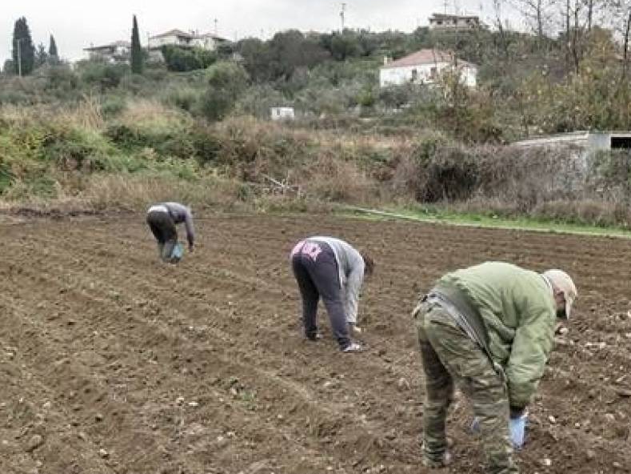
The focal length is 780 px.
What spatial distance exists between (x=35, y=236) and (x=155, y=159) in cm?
924

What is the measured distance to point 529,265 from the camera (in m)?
11.1

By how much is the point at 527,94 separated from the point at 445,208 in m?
6.23

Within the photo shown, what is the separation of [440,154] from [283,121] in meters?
12.7

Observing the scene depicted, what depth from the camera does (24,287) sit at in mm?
10371

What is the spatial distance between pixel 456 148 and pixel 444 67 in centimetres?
512

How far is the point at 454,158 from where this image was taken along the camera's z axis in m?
22.0

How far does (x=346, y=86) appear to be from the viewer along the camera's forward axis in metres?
55.6

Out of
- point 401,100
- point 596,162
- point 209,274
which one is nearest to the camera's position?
point 209,274

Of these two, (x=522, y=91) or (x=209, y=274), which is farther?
(x=522, y=91)

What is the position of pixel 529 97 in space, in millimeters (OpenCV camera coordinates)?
(6781, -4433, 24446)

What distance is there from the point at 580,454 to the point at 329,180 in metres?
18.7

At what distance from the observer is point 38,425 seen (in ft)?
18.0

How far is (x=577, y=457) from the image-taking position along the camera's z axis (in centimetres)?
461

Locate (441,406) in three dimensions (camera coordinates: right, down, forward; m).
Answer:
(0.74, 0.98, 4.52)

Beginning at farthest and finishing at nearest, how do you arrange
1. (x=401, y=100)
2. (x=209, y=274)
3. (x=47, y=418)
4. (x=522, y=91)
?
(x=401, y=100), (x=522, y=91), (x=209, y=274), (x=47, y=418)

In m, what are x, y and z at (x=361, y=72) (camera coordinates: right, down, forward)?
(3.97, -14.25, 67.60)

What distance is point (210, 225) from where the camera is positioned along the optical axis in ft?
58.0

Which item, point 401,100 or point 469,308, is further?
point 401,100

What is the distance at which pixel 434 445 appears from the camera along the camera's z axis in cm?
459

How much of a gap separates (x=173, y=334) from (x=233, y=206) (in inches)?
553

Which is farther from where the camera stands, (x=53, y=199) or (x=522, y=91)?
(x=522, y=91)

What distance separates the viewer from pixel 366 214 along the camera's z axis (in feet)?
66.8
